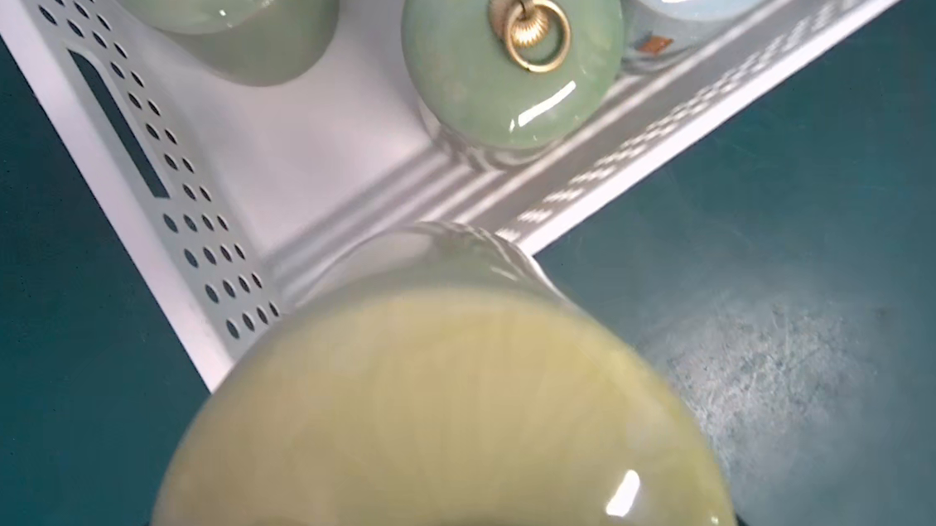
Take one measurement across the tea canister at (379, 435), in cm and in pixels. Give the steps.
Actual size ≈ 6.6 cm
Opposite edges: (184, 435), (704, 435)
Size in pixels = 704 - 184 = 520 px
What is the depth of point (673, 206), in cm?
28.3
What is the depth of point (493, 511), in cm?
6.3
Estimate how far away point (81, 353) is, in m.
0.272
